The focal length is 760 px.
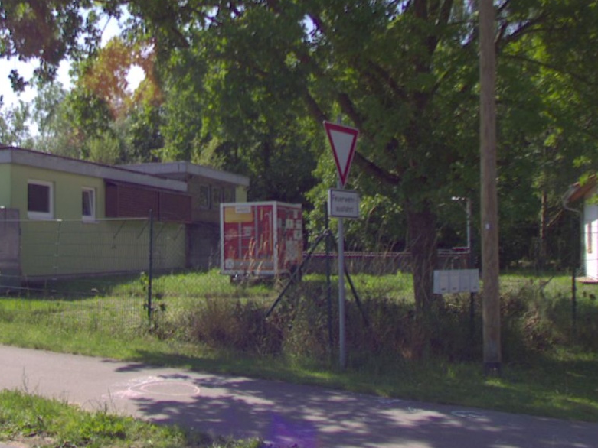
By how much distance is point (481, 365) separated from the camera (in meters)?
11.7

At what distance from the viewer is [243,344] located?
10446 mm

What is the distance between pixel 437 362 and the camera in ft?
32.8

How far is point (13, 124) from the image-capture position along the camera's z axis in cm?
6681

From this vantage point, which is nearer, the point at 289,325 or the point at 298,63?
the point at 298,63

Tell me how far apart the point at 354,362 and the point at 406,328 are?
6.06ft

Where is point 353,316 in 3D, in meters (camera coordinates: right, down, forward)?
(0.64, 1.14, 10.17)

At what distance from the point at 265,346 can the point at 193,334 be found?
1235 mm

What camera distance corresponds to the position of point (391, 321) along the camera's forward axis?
35.6 feet

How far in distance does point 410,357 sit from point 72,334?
499cm

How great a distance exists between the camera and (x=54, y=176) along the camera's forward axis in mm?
21933

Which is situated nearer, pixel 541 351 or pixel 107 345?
pixel 107 345

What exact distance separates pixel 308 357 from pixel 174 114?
4202 centimetres

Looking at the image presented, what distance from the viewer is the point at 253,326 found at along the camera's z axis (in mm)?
10485

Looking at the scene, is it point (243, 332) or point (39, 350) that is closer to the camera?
point (39, 350)

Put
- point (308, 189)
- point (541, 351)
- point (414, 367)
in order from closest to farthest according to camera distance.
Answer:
1. point (414, 367)
2. point (541, 351)
3. point (308, 189)

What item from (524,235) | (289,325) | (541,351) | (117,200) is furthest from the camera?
(524,235)

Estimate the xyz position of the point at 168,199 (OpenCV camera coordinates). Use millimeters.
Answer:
(-4950, -941, 28940)

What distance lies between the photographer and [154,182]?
2842 centimetres

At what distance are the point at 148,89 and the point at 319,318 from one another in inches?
318

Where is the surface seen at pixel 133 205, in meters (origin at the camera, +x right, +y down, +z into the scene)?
(-5.67, -0.64, 26.00)

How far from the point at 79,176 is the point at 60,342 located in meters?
13.6

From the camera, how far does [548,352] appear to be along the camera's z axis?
42.1ft
